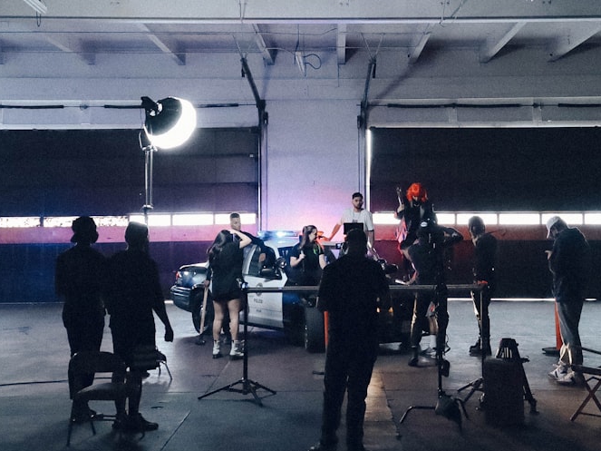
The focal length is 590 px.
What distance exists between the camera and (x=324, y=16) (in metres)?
8.12

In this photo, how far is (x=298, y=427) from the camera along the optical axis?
4.95 meters

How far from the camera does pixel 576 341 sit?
19.6ft

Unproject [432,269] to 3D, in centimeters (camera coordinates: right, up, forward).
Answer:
(166, -55, 733)

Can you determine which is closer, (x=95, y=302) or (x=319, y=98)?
(x=95, y=302)

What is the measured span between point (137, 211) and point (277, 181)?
3.13m

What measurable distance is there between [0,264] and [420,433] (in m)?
11.1

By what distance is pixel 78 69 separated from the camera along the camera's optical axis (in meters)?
12.7

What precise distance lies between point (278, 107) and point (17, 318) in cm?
648

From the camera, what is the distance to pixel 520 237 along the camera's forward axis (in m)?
12.6

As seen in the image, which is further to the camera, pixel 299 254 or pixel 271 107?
pixel 271 107

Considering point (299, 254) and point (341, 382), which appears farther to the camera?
point (299, 254)

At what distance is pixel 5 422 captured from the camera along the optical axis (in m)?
5.25

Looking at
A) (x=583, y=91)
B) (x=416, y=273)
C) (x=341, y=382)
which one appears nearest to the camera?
(x=341, y=382)

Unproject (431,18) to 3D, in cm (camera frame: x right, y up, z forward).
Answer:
(184, 290, 809)

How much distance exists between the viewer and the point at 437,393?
5.79 metres

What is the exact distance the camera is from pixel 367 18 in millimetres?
8187

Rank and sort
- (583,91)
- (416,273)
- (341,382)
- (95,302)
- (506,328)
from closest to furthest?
1. (341,382)
2. (95,302)
3. (416,273)
4. (506,328)
5. (583,91)

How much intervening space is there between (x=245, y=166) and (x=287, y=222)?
1525 mm

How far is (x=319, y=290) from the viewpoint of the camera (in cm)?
433

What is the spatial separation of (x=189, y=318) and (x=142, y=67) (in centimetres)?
554

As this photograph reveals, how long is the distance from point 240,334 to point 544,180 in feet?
25.6

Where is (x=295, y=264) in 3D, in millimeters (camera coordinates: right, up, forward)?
(-53, -516, 7957)
